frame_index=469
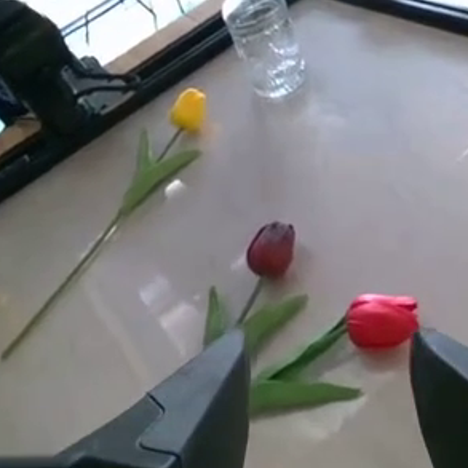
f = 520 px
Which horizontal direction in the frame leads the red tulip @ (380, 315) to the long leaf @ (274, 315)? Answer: left
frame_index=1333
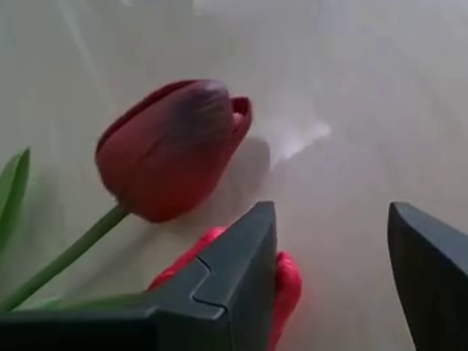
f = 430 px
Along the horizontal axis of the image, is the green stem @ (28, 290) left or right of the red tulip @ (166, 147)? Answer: left
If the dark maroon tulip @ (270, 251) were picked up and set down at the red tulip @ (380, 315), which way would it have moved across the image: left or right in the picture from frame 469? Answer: right
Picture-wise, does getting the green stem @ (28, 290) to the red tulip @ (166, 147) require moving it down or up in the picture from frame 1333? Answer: up
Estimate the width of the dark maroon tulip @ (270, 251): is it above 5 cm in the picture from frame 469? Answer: nope
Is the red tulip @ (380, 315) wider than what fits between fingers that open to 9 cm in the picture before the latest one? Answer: nope
